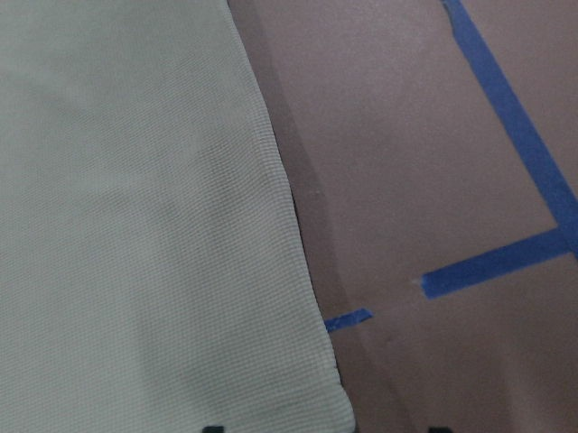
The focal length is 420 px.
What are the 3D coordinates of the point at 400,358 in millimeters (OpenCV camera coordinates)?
(42, 55, 160)

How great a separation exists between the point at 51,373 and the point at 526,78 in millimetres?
260

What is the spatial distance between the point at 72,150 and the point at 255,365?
17.2cm

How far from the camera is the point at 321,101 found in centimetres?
20.2

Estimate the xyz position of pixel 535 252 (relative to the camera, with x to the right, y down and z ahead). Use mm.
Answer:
(90, 14, 154)

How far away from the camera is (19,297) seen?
23.2 cm

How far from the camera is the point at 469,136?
173 mm

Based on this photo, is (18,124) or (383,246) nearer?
(383,246)

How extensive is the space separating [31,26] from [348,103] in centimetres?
25.1

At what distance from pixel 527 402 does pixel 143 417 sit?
156 millimetres

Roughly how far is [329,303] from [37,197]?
0.621 ft

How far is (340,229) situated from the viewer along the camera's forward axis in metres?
0.181

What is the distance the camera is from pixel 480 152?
0.170 metres

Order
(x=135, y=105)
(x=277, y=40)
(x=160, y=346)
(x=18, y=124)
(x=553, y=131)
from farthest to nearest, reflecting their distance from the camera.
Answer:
(x=18, y=124), (x=135, y=105), (x=277, y=40), (x=160, y=346), (x=553, y=131)

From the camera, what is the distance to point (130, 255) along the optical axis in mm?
214

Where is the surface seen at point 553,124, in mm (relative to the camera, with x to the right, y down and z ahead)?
(103, -35, 163)

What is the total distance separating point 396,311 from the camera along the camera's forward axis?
16.5 cm

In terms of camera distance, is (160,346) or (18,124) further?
(18,124)

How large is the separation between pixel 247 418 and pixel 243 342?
0.030 meters

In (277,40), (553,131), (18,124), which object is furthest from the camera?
(18,124)

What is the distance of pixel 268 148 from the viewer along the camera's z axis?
0.646ft

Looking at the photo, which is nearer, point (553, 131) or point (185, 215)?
point (553, 131)

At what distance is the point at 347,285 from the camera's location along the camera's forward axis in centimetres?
17.4
